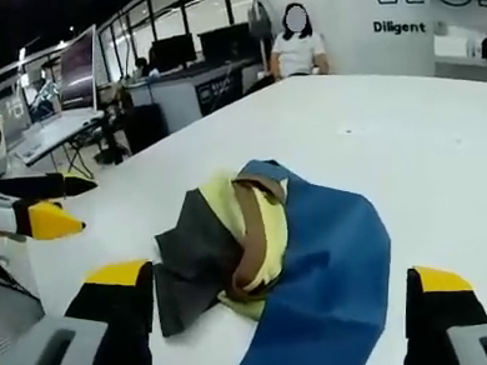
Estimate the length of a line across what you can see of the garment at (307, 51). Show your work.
Physical size ≈ 38.8 cm
Opposite edges: (280, 55), (324, 49)
Size in the image = √((324 − 280)² + (55 − 49)²) = 44 px
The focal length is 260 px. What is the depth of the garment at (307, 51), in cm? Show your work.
Depth = focal length × physical size ÷ size in the image = 260 × 38.8 ÷ 44 = 229.3 cm
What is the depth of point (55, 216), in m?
0.157
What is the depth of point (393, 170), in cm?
37.2
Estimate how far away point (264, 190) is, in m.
0.276
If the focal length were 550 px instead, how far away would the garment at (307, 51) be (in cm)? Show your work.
Depth = focal length × physical size ÷ size in the image = 550 × 38.8 ÷ 44 = 485.0 cm
